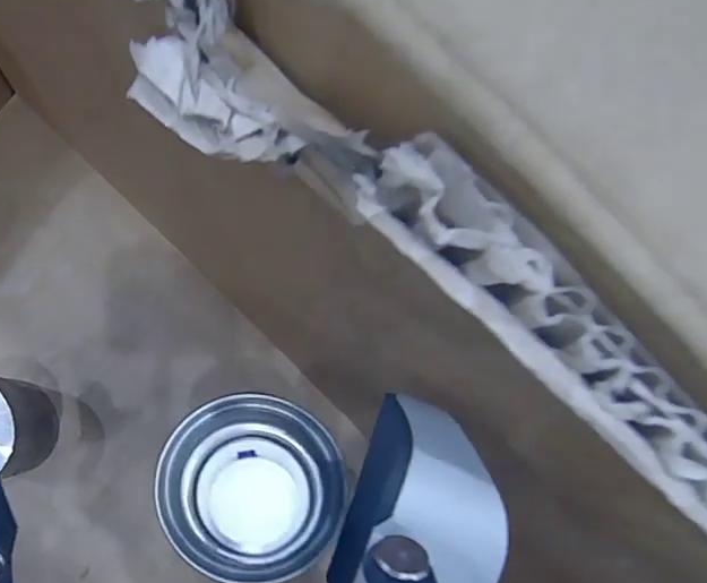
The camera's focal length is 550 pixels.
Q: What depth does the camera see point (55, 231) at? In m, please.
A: about 0.211 meters
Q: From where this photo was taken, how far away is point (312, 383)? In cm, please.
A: about 22.2 centimeters
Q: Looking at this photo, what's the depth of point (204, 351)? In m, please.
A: about 0.215 meters
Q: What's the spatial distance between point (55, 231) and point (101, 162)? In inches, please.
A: about 1.5 inches
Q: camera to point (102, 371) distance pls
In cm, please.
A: about 20.3 centimeters
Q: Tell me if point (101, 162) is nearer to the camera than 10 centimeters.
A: no
